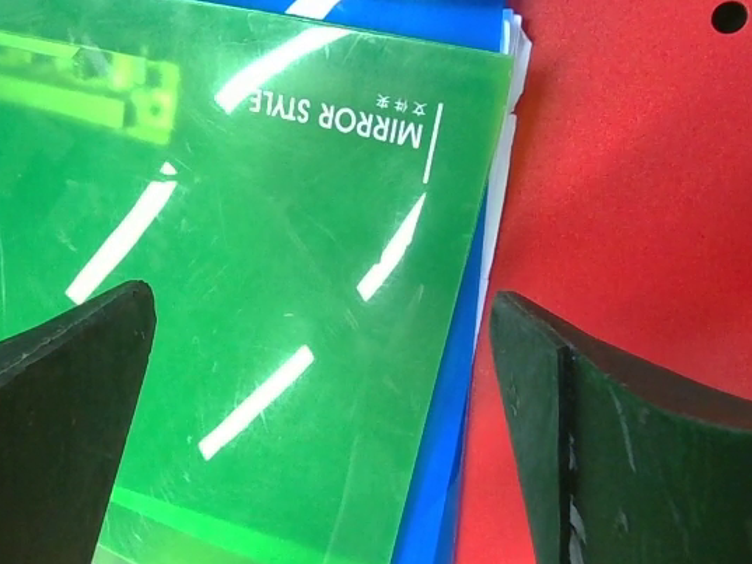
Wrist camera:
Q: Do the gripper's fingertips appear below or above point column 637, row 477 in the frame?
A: Above.
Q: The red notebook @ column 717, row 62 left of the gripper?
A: No.
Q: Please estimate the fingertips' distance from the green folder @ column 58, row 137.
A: Approx. 13 centimeters.
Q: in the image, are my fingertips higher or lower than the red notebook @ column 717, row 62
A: Lower.
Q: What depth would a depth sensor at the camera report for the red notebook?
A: Approx. 15 centimeters.
